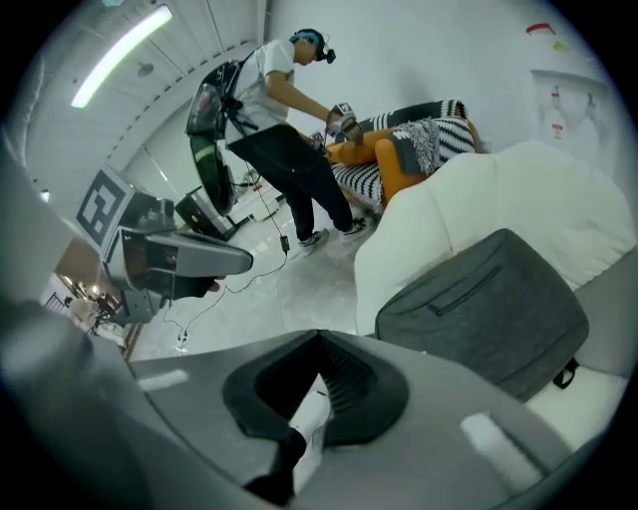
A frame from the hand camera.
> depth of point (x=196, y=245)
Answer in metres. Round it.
Approximately 0.11 metres.
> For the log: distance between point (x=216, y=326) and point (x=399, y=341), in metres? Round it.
Approximately 1.19 metres.
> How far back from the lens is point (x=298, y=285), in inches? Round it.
Approximately 35 inches.
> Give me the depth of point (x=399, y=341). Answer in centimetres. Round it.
Approximately 26 centimetres.
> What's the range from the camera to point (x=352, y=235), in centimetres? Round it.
Approximately 93 centimetres.
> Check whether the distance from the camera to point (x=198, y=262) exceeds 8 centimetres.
Yes.
